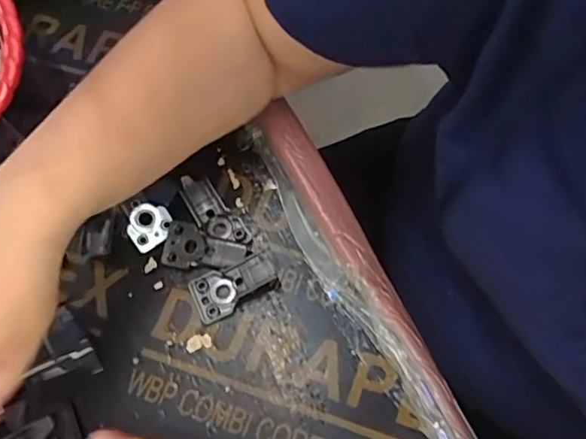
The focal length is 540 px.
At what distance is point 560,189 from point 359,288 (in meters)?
0.168

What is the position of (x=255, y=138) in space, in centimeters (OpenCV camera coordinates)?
(-3.0, -6.4, 43.3)

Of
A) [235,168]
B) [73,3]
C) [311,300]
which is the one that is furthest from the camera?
[73,3]

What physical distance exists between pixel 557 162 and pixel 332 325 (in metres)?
0.192

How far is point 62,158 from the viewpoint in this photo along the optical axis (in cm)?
29.9

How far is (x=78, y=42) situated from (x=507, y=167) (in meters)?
0.390

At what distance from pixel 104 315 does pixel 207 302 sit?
75mm

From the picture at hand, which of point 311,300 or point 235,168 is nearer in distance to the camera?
point 311,300

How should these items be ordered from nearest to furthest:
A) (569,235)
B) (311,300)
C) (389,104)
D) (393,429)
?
(569,235)
(393,429)
(311,300)
(389,104)

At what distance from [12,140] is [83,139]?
15.4cm

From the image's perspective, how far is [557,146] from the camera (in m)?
0.230

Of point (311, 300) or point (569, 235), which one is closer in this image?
point (569, 235)

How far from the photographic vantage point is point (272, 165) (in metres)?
0.425

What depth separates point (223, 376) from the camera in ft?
1.195

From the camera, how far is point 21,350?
29.1 centimetres

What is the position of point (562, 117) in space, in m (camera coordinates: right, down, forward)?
(0.110, -0.042, 0.221)

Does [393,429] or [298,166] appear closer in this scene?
[393,429]

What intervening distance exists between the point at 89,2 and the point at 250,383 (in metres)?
0.373

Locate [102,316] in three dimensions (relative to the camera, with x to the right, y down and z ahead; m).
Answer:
(-0.136, 0.070, 0.388)

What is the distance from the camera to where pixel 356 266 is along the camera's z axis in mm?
381

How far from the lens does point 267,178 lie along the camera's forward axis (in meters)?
0.422

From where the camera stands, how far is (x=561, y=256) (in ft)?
0.813

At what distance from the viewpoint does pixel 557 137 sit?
0.228 m
